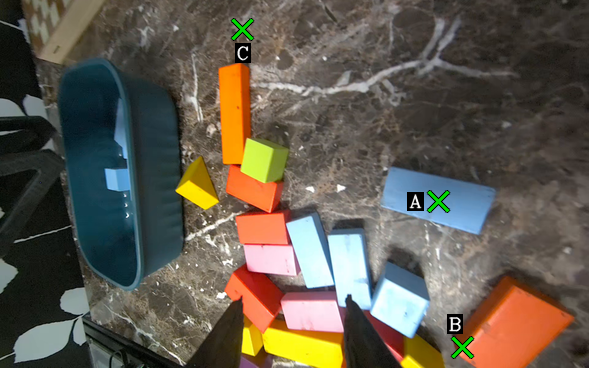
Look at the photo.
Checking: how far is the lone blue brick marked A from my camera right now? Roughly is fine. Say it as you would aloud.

one hundred thirty-eight millimetres

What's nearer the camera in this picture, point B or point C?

point B

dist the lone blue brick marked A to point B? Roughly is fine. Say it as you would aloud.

ninety-eight millimetres

